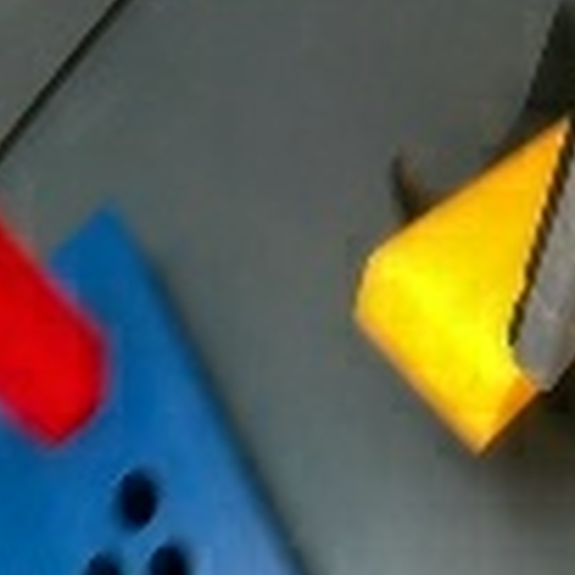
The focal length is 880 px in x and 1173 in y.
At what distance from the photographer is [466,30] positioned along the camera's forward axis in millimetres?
421

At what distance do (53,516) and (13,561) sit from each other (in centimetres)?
2.0

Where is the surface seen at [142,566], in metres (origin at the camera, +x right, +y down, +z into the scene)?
(-0.054, 0.077, 0.323)

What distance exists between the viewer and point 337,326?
38.9 cm

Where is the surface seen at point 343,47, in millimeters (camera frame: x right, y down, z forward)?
(28, -90, 436)

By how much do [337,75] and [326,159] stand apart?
36 mm

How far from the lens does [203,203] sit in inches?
16.83

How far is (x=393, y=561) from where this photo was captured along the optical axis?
350 millimetres

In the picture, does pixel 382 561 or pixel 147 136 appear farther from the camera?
pixel 147 136

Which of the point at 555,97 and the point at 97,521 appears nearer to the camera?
the point at 97,521

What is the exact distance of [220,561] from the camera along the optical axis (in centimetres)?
31.6

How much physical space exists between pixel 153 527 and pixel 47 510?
46 mm

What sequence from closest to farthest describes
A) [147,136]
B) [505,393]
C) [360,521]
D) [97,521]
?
[505,393] → [97,521] → [360,521] → [147,136]

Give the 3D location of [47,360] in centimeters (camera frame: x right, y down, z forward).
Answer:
(-8.7, 2.0, 31.7)

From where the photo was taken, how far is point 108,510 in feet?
1.094

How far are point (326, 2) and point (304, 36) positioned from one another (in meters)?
0.018

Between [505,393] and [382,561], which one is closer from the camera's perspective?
[505,393]

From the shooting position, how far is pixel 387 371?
376 millimetres

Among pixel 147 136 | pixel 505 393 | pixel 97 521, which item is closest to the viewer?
pixel 505 393

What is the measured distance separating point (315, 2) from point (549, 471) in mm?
214

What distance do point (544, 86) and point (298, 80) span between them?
12.0 centimetres

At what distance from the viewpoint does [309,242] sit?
0.406m

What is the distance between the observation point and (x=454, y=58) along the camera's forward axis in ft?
1.371
